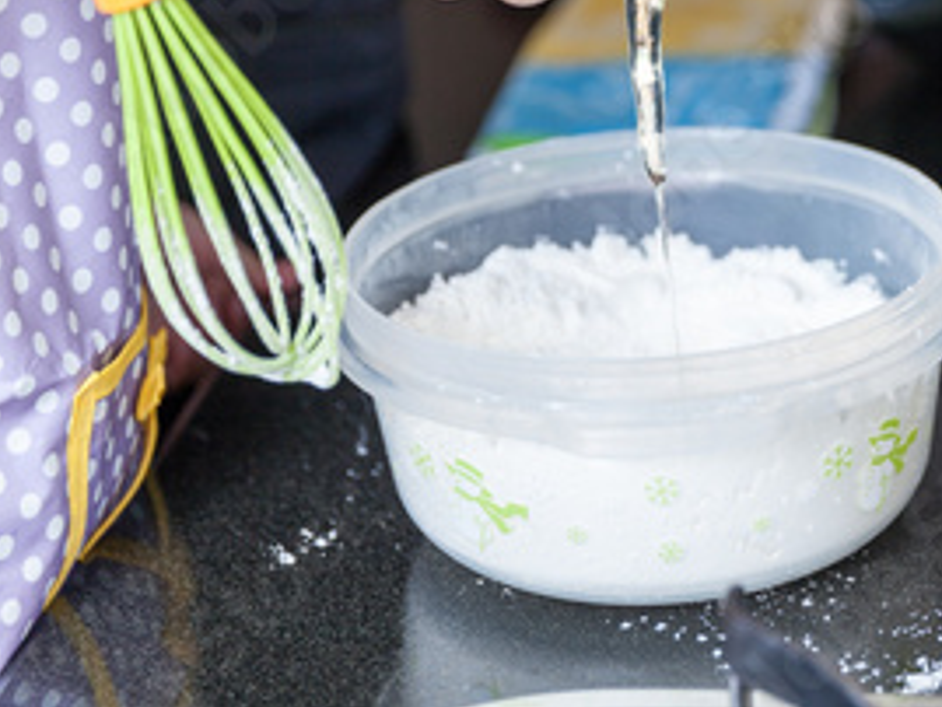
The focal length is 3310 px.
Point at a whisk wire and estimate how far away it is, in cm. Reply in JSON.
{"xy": [253, 180], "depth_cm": 92.8}
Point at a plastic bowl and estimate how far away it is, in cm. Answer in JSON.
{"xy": [688, 418], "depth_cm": 91.3}
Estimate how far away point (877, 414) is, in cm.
94.9
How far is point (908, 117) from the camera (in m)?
1.276
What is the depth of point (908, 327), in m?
0.945
